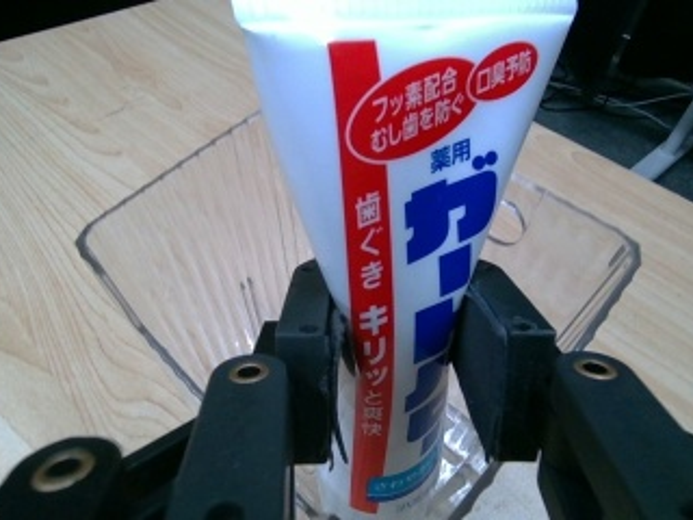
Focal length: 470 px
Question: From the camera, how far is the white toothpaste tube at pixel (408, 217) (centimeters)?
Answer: around 6.9 centimeters

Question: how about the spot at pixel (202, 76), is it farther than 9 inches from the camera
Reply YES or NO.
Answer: YES

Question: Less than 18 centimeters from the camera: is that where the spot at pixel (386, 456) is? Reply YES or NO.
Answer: YES

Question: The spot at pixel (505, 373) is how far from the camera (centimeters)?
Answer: around 7.3 centimeters

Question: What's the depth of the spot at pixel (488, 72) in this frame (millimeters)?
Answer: around 60 millimeters

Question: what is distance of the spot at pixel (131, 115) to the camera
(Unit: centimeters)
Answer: around 33.8 centimeters

